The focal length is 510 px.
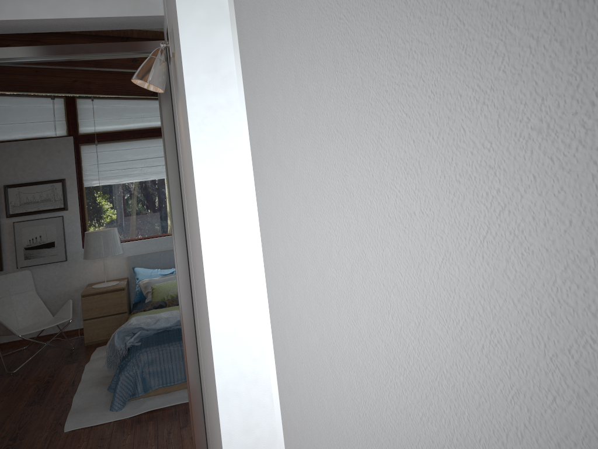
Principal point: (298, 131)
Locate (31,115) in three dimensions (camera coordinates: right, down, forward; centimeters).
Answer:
(-309, -19, 587)

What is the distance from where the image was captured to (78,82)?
610cm

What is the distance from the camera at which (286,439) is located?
56cm

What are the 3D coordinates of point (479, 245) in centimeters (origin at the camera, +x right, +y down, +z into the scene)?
(7, 4, 19)

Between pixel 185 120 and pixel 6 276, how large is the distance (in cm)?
465

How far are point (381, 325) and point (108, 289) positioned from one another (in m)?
5.50

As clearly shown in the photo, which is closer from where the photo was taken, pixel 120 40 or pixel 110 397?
pixel 110 397

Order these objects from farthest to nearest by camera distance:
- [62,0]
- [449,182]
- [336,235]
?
[62,0], [336,235], [449,182]

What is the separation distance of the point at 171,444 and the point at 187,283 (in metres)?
1.37

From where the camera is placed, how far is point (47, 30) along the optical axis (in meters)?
2.24

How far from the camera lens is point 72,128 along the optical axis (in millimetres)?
5988

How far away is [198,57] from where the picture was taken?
59.8 inches

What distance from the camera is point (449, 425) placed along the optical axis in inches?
8.8

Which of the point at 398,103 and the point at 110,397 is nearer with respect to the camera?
the point at 398,103

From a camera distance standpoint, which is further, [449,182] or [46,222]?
[46,222]

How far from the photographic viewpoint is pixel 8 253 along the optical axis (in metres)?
5.55

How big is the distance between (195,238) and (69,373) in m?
3.55

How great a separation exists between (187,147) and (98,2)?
0.94m

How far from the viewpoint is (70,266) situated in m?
5.70

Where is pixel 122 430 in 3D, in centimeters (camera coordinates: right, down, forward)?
(-109, 184, 314)

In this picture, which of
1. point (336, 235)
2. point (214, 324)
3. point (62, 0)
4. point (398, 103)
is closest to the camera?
point (398, 103)

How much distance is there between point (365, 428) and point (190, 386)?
2.07 m

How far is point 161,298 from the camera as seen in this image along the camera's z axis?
5.10m
